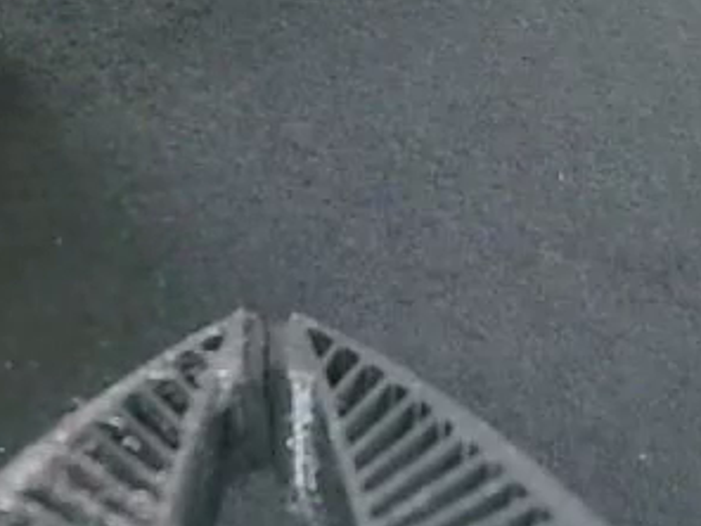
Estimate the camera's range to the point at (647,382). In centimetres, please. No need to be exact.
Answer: approximately 23 cm
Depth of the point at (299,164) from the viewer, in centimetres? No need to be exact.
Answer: approximately 23 cm
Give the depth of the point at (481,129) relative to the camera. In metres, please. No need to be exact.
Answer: approximately 0.25 m
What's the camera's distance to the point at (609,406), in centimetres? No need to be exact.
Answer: approximately 22 cm
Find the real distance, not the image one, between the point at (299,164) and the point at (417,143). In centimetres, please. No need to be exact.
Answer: approximately 3 cm
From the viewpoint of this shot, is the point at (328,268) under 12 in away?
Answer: yes
